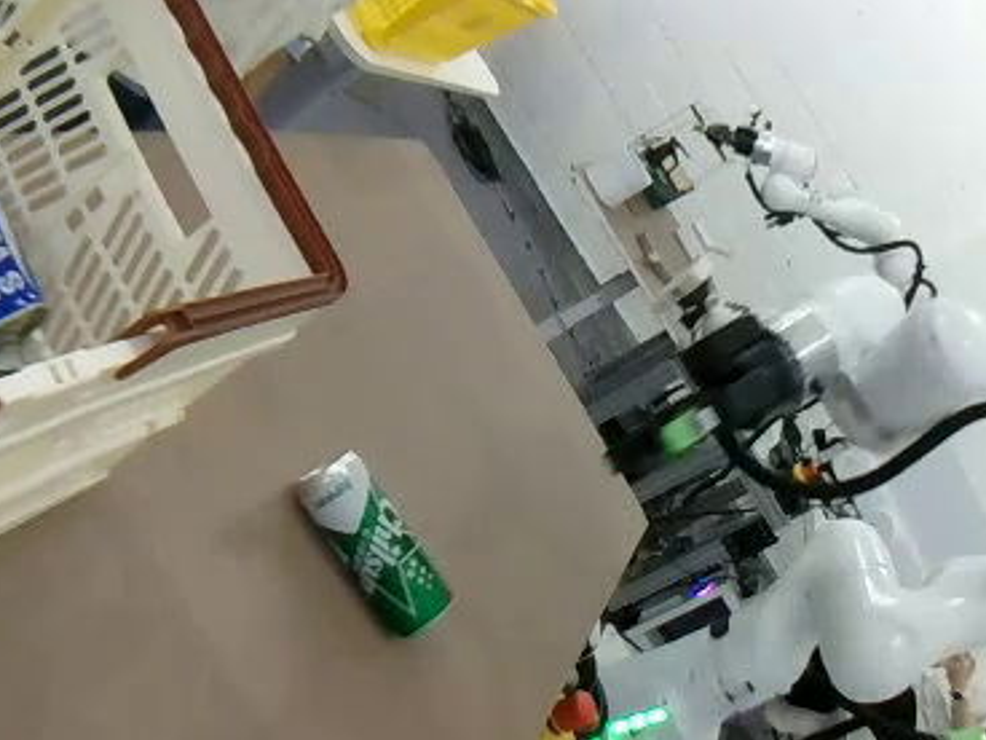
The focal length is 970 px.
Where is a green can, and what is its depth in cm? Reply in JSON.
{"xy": [363, 524], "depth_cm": 65.2}
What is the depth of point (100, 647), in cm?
45.3
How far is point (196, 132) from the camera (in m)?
0.42
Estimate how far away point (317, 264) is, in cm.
42.6
